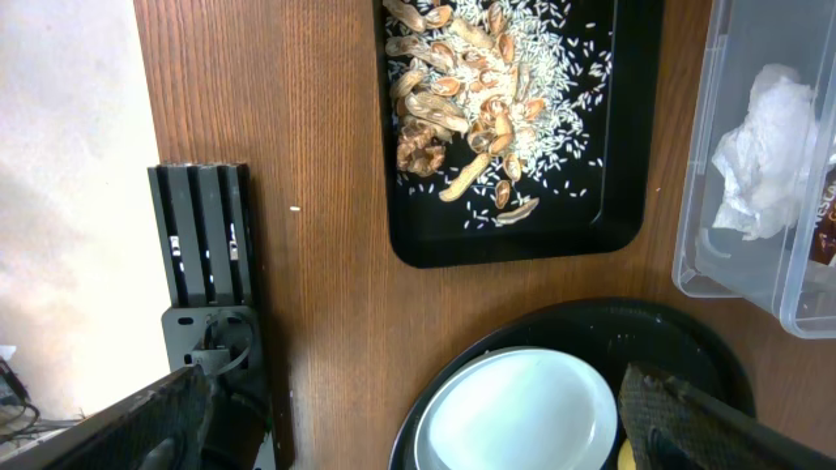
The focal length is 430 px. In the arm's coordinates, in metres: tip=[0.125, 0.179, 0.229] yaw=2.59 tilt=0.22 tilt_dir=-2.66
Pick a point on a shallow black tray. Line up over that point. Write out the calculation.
Shallow black tray: pixel (572, 227)
Where the gripper would land: (381, 199)
Offset right in the image ≈ 0.154 m
Offset up in the image ≈ -0.025 m
Image right, in the arm's axes = (cos(yaw), sin(yaw)) = (cos(2.59), sin(2.59)) = (-0.852, 0.524)
Image up, in the arm's axes = (-sin(yaw), cos(yaw)) = (-0.524, -0.852)
Move = offset right × image right + offset up × image up = 0.154 × (-0.852, 0.524) + (-0.025) × (-0.524, -0.852) = (-0.118, 0.102) m
Goal = tip + move = (0.125, 0.179) + (-0.118, 0.102) = (0.007, 0.281) m
Length of the move = √((-0.118)² + 0.102²) = 0.156 m
Lined up before the move (within 0.02 m)? 0.156 ≥ 0.02, so no
